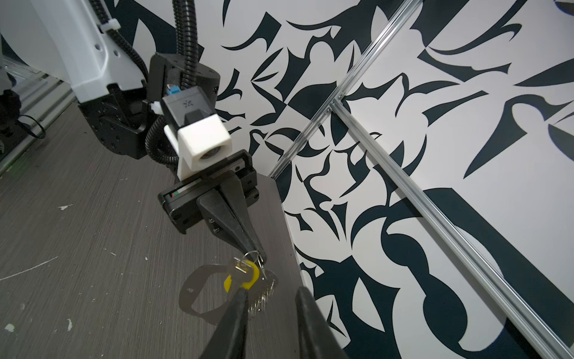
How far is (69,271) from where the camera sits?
342 millimetres

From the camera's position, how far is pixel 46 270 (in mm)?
327

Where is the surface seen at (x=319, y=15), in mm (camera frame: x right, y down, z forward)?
(137, -473, 607)

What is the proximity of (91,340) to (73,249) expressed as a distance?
151 mm

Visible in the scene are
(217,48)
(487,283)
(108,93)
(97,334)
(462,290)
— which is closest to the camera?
(108,93)

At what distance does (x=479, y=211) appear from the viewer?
15.48 inches

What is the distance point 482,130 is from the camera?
42.1 centimetres

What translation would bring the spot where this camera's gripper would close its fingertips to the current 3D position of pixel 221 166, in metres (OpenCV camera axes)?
(-0.055, -0.066, 0.122)

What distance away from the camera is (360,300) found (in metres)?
0.529

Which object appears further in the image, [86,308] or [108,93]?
[86,308]

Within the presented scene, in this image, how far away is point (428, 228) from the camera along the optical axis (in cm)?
45.6

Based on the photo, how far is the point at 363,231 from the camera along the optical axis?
1.884 ft

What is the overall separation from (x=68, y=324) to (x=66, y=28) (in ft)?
1.241

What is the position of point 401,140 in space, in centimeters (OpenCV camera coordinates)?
(35.1, -10.6, 55.0)

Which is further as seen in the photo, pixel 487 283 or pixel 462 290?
pixel 462 290

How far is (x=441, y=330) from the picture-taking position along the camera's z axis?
1.295 ft

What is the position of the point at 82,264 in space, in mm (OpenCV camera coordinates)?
(-342, 138, 358)

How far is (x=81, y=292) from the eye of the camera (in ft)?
1.098

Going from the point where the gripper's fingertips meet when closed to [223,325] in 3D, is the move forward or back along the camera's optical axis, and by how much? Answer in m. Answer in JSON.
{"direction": "back", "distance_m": 0.023}

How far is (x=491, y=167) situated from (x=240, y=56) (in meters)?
0.684

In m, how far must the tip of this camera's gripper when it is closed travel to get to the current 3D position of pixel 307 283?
0.646

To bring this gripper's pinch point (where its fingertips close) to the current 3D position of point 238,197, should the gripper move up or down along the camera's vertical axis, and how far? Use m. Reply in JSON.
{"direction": "up", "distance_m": 0.036}

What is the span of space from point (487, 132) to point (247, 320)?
1.895 ft

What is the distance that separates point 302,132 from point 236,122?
0.930ft

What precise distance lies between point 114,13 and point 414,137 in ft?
2.726

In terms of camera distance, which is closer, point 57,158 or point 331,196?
point 57,158

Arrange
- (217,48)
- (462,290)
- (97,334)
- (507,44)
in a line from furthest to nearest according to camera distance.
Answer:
(217,48) > (507,44) > (462,290) > (97,334)
